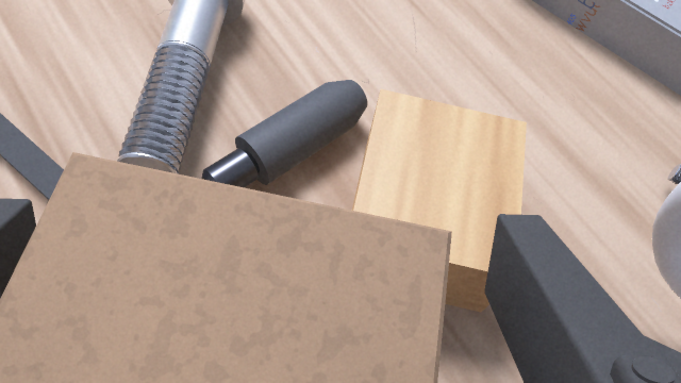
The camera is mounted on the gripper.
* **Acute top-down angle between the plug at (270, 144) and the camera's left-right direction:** 41 deg
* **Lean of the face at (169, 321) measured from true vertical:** 90 deg
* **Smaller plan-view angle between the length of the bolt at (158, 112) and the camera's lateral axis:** 83 deg
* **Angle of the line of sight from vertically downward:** 29 deg
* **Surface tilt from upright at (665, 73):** 0 deg
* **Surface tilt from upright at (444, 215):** 90 deg
